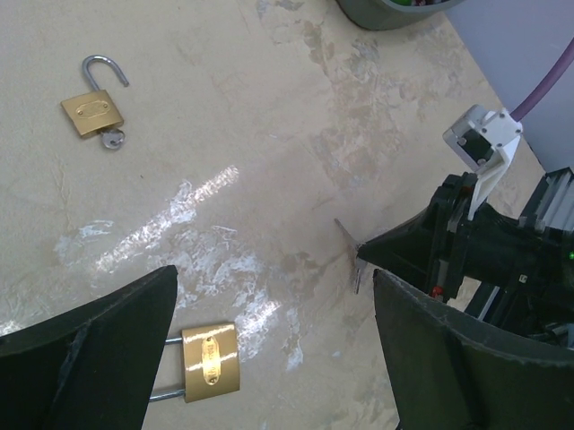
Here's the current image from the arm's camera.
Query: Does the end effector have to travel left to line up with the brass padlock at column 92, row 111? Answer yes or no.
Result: Yes.
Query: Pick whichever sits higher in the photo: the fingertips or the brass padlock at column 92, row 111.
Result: The brass padlock at column 92, row 111.
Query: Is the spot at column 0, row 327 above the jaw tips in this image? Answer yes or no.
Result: No.
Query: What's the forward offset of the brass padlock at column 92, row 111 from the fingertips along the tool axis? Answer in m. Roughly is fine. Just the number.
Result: 0.18
